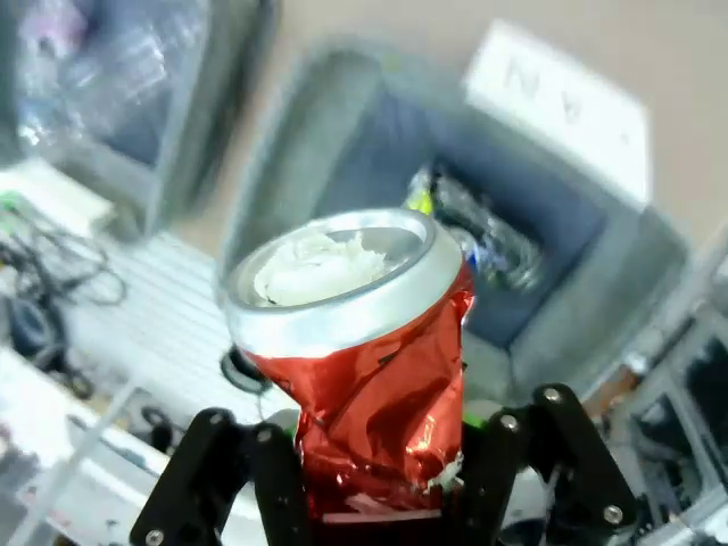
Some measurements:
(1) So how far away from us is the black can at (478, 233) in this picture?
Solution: 12.3 inches
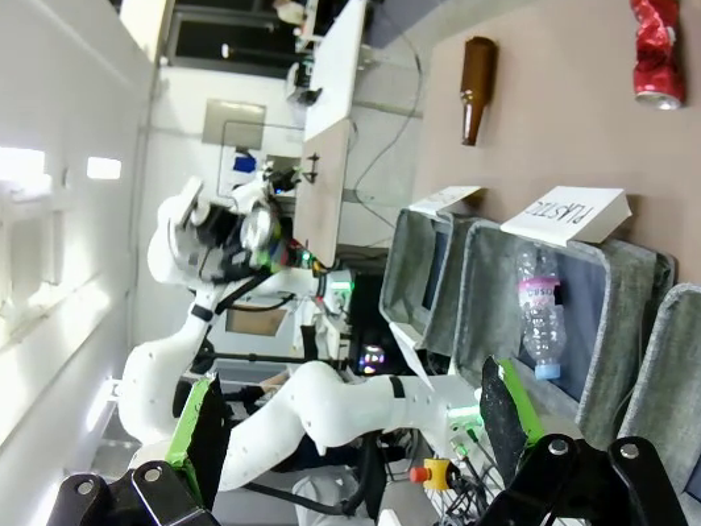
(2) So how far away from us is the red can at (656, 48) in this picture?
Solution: 14.6 inches
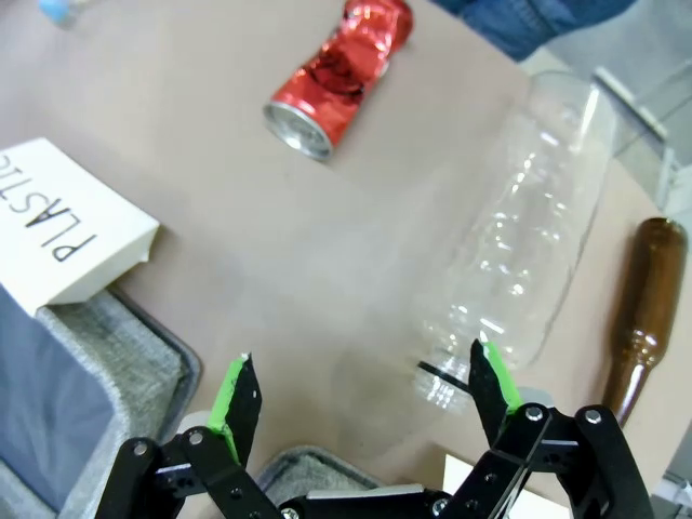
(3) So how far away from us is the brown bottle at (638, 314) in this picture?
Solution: 9.8 inches
